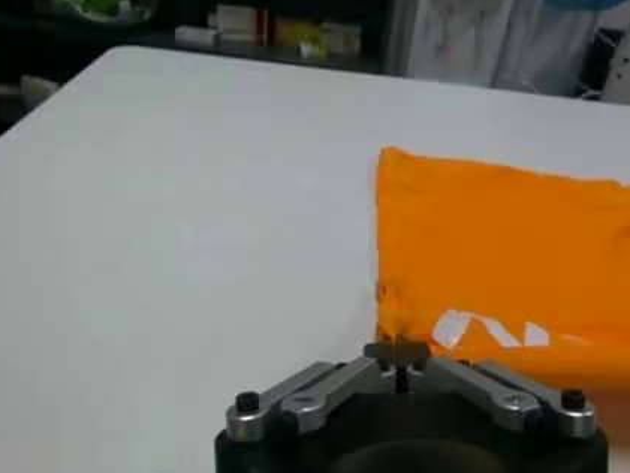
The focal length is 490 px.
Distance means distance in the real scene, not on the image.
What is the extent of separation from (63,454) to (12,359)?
0.220ft

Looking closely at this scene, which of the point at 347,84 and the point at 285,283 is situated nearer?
the point at 285,283

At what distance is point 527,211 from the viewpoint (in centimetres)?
41.3

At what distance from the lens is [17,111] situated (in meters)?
1.904

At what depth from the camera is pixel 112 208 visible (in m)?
0.383

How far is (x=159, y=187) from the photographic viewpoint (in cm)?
40.9

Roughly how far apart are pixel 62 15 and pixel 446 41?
127.2cm

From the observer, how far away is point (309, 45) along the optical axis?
1.757m

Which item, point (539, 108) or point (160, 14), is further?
point (160, 14)

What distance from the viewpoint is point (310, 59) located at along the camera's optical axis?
1.690 metres

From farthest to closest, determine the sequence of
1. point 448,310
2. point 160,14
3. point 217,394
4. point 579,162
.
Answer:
point 160,14 > point 579,162 > point 448,310 > point 217,394

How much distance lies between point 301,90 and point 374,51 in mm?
1356

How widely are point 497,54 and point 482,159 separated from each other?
1.267 metres

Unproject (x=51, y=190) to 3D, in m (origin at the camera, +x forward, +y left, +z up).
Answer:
(0.395, 0.198, 0.035)

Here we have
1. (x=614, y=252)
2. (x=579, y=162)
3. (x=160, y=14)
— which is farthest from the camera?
(x=160, y=14)

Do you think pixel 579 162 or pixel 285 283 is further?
pixel 579 162

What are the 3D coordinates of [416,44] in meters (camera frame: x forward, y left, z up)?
(1.554, -0.330, 0.622)

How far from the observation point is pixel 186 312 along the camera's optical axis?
12.00 inches

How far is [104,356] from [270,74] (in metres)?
0.447

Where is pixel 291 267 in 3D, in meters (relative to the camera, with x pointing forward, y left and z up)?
(0.342, 0.015, -0.021)

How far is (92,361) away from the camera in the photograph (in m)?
0.274

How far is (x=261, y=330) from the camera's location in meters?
0.295

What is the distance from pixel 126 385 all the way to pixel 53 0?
178.6 cm
